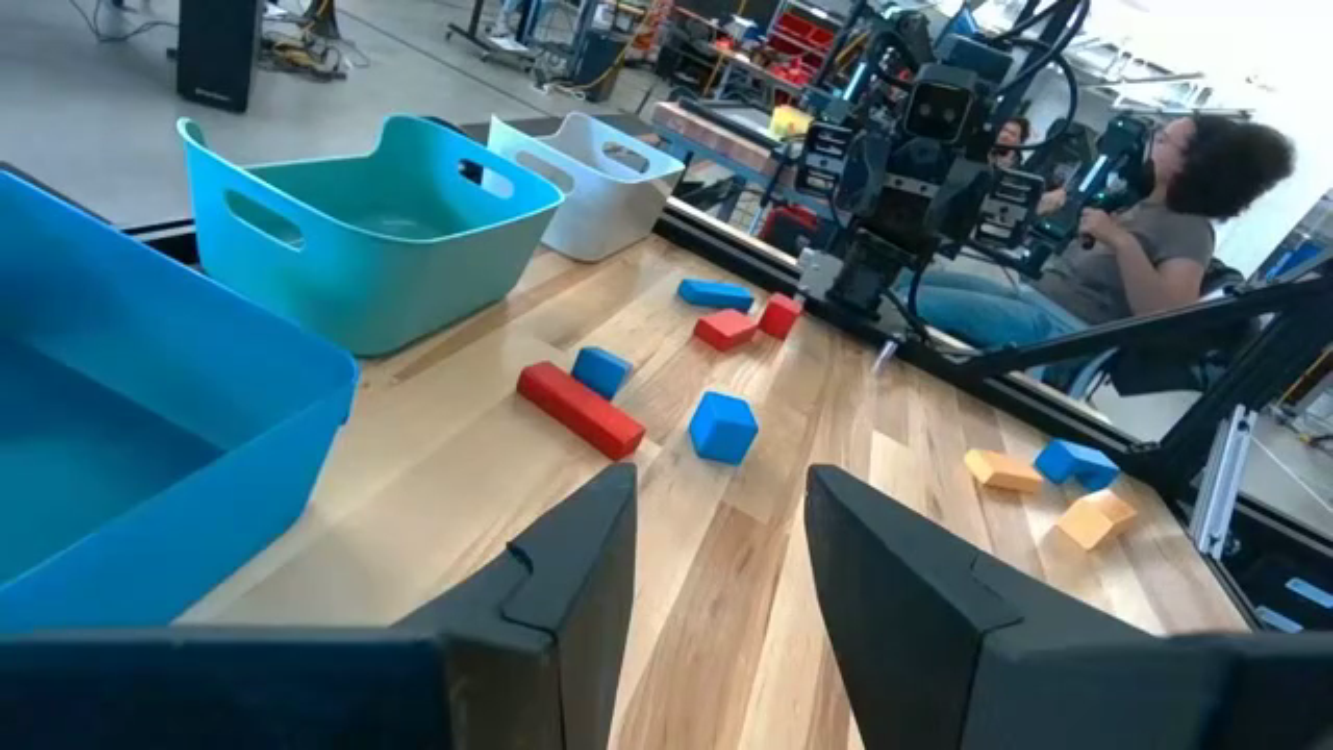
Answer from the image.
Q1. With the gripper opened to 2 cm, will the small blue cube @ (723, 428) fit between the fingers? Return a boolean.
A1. false

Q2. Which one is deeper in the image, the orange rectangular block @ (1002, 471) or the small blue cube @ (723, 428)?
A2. the orange rectangular block

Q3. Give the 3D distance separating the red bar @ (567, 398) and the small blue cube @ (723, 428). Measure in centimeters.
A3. 9.3 cm

